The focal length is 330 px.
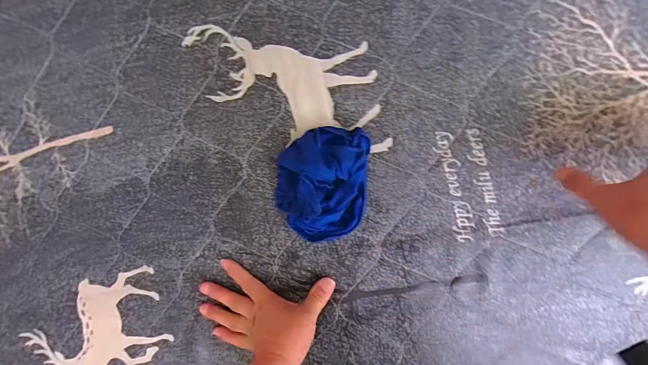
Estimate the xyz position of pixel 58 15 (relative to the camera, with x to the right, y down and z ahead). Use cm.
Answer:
(-37.7, -23.7, 46.7)

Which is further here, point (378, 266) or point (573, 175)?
point (378, 266)

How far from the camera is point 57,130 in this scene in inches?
19.12

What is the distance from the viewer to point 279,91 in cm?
44.8

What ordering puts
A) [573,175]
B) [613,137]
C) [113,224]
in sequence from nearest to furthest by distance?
[573,175] < [613,137] < [113,224]

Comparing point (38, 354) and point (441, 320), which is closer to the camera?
point (441, 320)

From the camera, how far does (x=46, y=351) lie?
0.53 metres

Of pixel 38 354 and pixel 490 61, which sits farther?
pixel 38 354

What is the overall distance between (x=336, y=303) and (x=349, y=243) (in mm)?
89

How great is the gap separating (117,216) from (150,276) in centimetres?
10.1

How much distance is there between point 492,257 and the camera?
43.7cm

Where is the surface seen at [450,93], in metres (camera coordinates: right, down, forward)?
(0.161, -0.114, 0.421)

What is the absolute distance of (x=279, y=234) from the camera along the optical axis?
47.1 centimetres

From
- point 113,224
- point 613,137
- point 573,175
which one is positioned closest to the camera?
point 573,175

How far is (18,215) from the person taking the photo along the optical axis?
503mm

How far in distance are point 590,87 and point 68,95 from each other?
0.70 metres

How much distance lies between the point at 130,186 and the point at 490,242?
1.679ft

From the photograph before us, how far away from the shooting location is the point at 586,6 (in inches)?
15.49

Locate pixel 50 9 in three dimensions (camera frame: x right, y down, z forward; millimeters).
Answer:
(-388, -245, 467)

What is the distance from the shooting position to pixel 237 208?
47.0 cm

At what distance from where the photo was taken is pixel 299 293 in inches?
18.73

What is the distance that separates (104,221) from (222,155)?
0.21m

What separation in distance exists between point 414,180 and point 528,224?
15.6 cm
